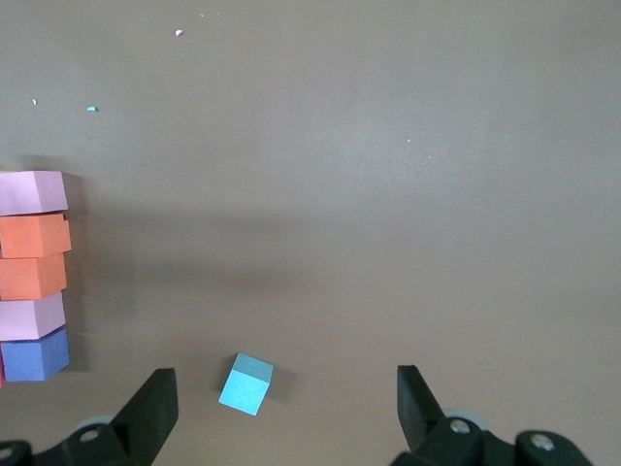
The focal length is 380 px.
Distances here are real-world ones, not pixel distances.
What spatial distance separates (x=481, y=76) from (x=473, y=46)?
4.5 cm

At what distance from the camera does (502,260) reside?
59.4cm

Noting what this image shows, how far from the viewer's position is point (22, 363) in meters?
0.557

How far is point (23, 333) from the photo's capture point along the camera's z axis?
1.793 feet

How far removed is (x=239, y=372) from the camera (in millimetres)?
564

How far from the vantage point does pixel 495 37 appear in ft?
1.802

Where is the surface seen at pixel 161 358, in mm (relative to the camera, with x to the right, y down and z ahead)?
(-250, 206, 618)

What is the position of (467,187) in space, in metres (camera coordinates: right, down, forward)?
(0.239, -0.072, 0.578)

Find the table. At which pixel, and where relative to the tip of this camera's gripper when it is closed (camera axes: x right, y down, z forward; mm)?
[283, 408], offset (-38, 233, 466)

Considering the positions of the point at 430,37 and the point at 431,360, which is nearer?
the point at 430,37

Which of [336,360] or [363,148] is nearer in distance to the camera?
[363,148]

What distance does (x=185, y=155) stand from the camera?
1.880 ft

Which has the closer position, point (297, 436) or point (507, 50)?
point (507, 50)

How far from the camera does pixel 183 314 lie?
608 mm

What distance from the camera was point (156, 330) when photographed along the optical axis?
612 millimetres

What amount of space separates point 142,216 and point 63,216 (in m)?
0.125

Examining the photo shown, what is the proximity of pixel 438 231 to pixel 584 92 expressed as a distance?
299mm

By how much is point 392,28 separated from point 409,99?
10.5 cm
